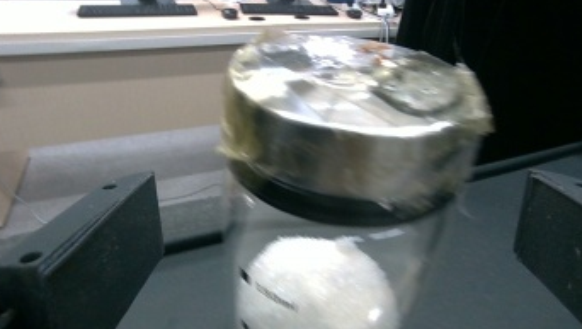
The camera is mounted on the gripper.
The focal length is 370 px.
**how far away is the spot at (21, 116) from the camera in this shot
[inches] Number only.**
53.0

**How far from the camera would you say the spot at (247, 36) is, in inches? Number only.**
57.9

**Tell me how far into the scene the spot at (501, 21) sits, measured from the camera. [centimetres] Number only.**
112.8

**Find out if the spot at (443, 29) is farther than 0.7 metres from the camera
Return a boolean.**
True

